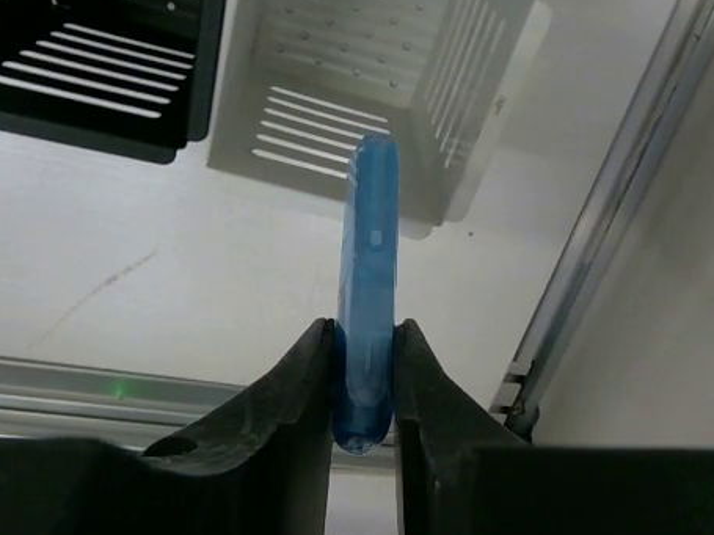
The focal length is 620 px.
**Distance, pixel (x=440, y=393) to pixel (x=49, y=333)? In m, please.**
0.314

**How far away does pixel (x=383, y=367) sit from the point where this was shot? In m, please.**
0.129

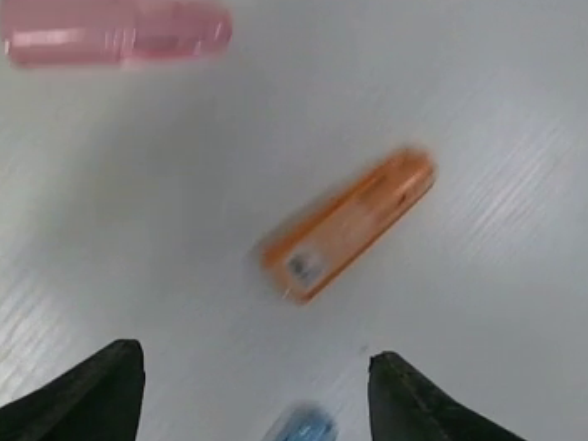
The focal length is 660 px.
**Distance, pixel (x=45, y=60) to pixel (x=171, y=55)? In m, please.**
0.047

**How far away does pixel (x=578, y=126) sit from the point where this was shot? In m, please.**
0.312

